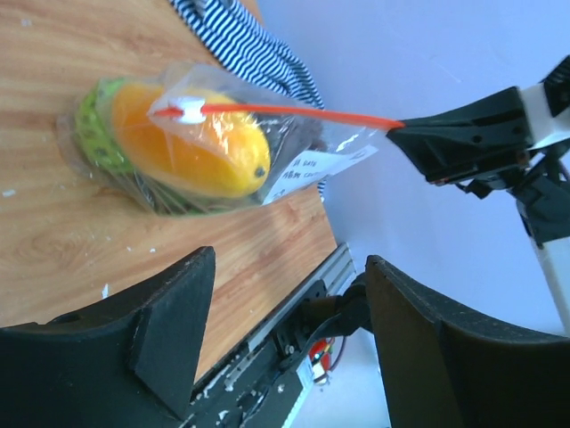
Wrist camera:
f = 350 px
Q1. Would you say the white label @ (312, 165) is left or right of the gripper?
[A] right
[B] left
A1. [A]

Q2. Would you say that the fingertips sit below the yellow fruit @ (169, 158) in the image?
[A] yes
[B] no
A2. [A]

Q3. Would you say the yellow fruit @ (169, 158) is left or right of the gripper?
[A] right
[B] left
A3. [B]

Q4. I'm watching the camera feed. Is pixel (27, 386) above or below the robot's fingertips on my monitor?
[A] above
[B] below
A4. [B]

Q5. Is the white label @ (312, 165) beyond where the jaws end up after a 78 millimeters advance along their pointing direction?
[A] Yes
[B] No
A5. [A]

